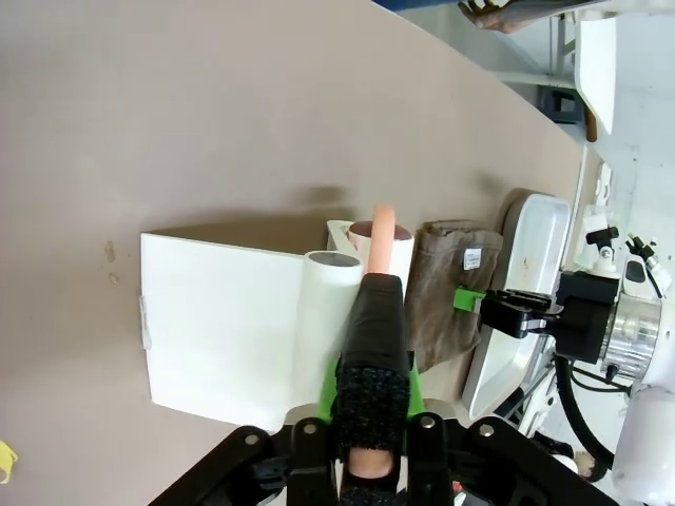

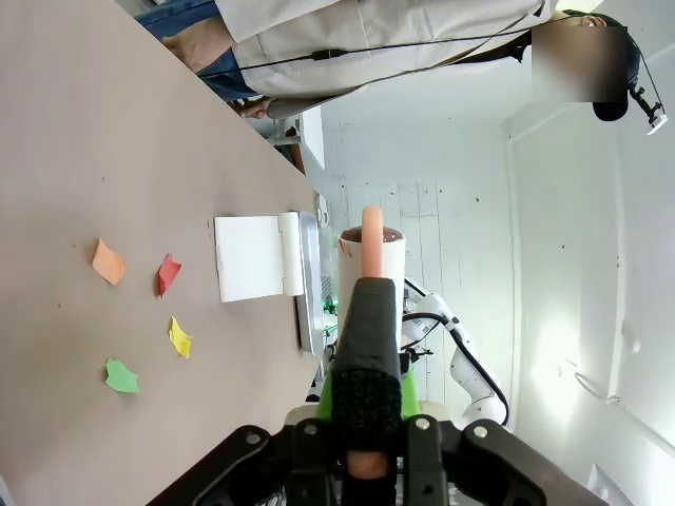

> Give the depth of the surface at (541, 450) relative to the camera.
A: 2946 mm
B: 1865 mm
A
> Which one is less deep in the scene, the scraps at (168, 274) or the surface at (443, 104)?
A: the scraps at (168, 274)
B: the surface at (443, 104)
A
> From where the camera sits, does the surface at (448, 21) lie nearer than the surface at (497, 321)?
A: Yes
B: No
A
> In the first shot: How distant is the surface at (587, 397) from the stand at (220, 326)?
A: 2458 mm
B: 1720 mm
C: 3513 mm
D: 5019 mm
C
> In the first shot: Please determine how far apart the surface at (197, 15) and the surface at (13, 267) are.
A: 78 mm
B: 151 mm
B
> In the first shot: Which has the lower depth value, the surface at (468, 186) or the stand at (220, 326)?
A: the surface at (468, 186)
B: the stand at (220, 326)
B
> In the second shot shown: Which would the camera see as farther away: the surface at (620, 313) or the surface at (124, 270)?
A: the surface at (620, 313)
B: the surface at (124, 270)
A
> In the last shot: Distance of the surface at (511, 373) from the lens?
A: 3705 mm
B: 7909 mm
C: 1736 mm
A
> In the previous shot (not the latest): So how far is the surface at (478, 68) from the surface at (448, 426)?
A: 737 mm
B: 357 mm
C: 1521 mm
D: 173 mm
B
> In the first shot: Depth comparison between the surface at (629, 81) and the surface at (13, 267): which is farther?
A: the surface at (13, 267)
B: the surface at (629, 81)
B
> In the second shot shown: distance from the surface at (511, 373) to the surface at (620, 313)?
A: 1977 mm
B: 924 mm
A
